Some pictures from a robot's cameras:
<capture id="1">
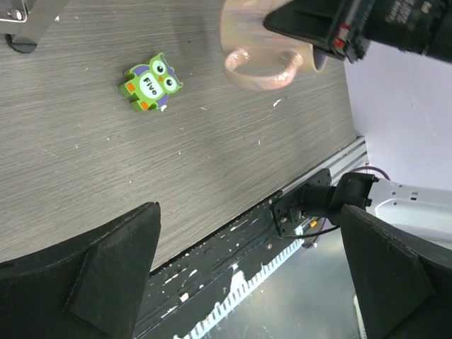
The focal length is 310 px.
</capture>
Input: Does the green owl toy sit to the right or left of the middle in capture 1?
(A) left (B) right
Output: A
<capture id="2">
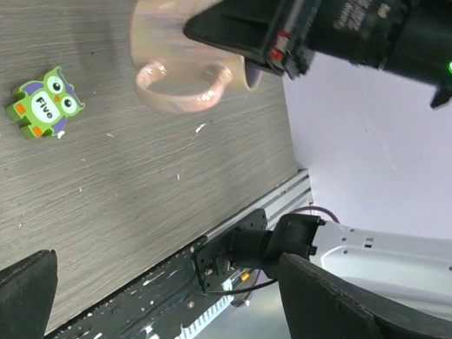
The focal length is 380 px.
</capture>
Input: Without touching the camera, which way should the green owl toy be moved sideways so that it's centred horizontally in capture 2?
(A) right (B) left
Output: A
